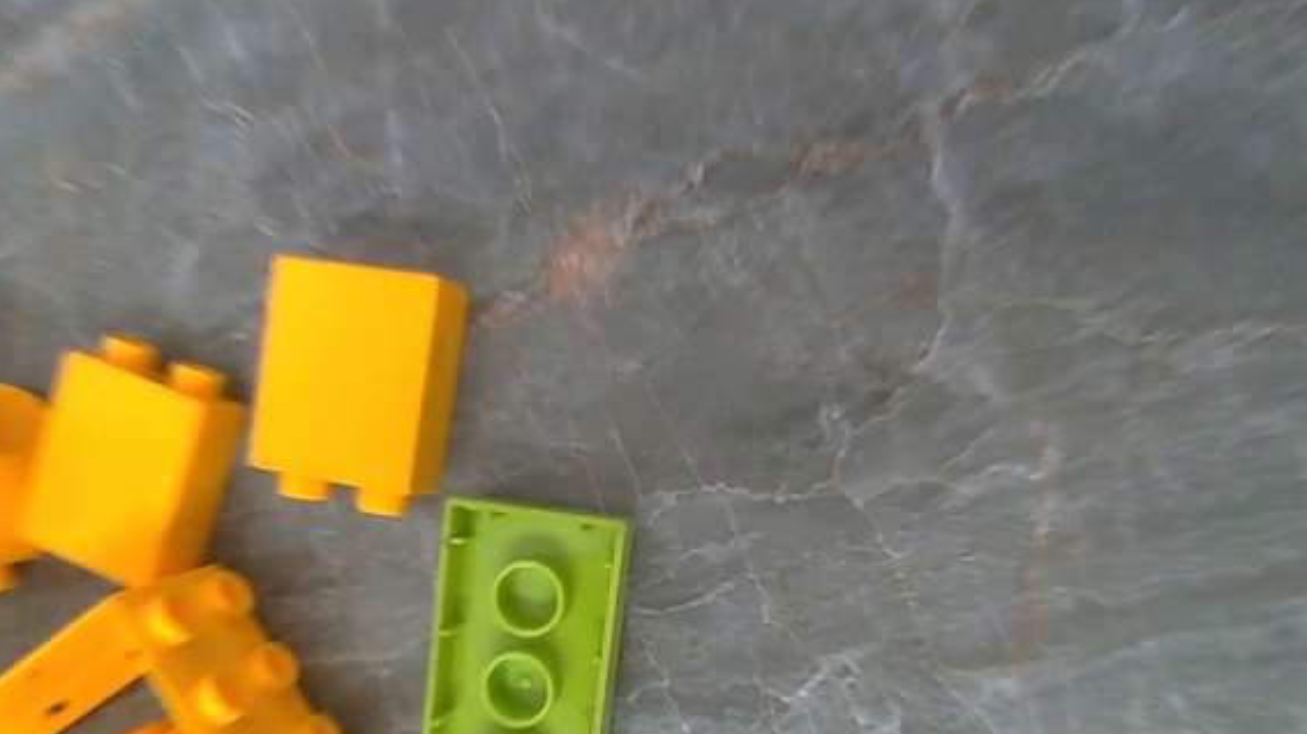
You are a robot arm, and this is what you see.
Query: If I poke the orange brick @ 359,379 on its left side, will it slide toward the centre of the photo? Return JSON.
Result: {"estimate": "yes"}
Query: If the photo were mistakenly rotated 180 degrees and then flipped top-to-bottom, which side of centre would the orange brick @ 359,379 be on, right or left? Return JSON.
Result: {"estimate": "right"}
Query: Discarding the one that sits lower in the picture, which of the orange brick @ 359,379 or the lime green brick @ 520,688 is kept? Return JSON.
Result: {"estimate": "the orange brick"}
